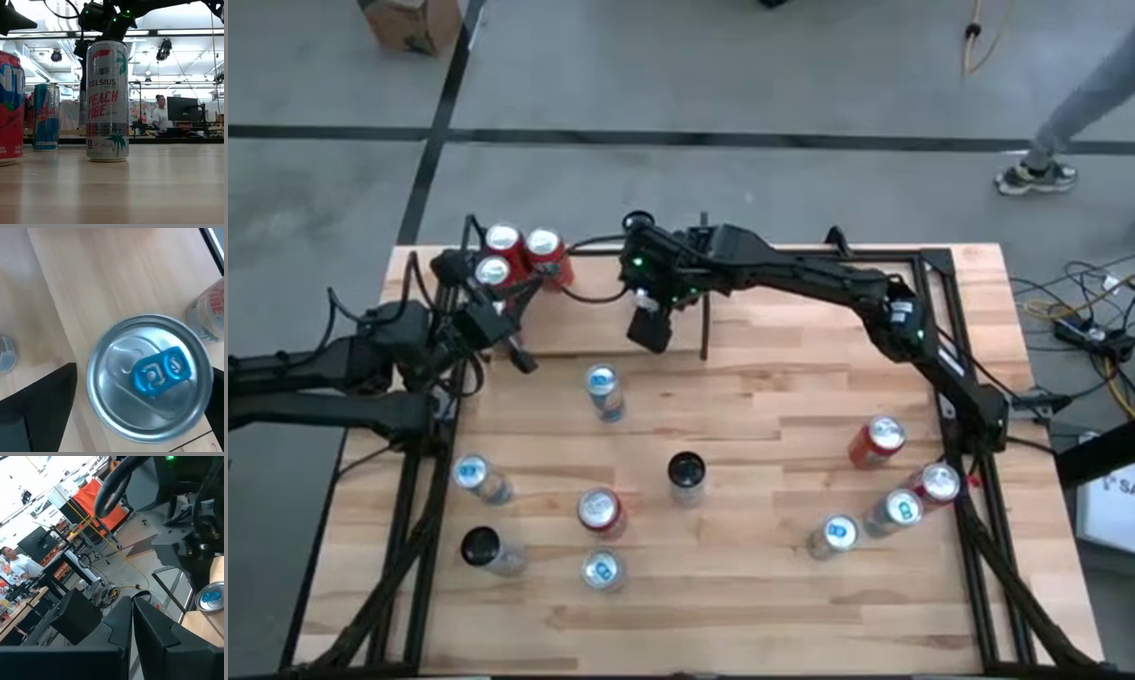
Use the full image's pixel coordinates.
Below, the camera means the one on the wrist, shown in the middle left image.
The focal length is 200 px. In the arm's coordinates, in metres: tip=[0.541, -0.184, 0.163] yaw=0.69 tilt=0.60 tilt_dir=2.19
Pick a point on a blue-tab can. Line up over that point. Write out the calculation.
Blue-tab can: at (149, 374)
Going straight down, the gripper lands at: (139, 372)
Offset right in the picture ≈ -0.001 m
Offset up in the picture ≈ -0.002 m
Picture right, in the arm's axes = (cos(yaw), sin(yaw)) = (cos(0.69), sin(0.69)) = (0.771, 0.637)
Picture up, in the arm's axes = (-sin(yaw), cos(yaw)) = (-0.637, 0.771)
Move = offset right * picture right + offset up * picture up = -0.001 * (0.771, 0.637) + (-0.002) * (-0.637, 0.771) = (0.001, -0.002) m
New position = tip + move = (0.541, -0.184) + (0.001, -0.002) = (0.542, -0.186) m
Length of the move = sqrt(0.001^2 + (-0.002)^2) = 0.002 m
Lined up before the move (within 0.02 m)? 0.002 < 0.02, so yes
